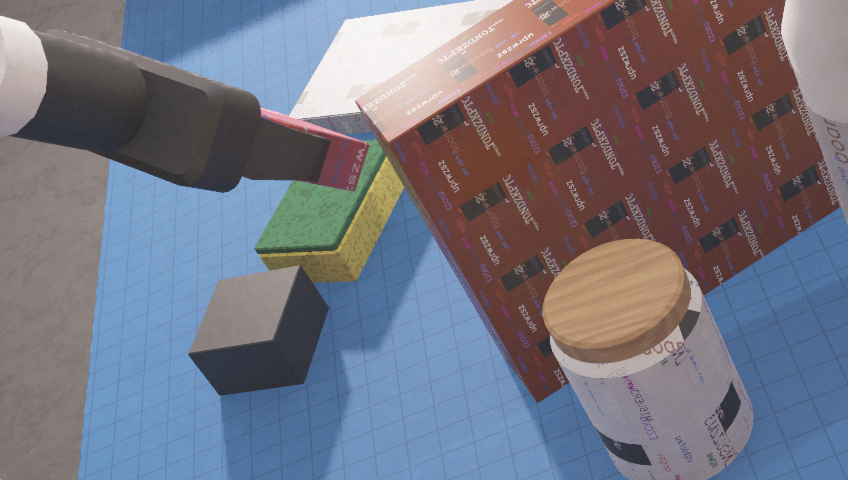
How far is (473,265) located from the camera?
0.82m

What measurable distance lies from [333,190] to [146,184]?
0.816 ft

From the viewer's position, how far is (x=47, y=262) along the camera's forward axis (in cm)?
282.1

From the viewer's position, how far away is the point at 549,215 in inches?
32.28

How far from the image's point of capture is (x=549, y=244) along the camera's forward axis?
2.721ft

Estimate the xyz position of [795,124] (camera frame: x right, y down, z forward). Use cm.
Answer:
(20.5, -6.4, 85.1)

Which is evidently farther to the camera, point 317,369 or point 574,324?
point 317,369

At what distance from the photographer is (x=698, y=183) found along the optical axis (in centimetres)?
84.6

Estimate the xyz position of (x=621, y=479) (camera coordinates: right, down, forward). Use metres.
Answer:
(0.105, 0.127, 0.817)

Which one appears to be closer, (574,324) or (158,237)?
(574,324)

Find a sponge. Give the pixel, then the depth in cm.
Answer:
[332, 223], 103.2 cm

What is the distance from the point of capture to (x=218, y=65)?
134.2 centimetres

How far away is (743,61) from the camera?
32.15 inches

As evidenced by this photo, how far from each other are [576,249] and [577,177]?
0.04m

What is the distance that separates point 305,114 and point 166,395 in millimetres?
262

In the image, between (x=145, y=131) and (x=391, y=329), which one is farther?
(x=391, y=329)

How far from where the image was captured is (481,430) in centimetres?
88.7

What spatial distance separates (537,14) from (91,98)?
0.797 ft
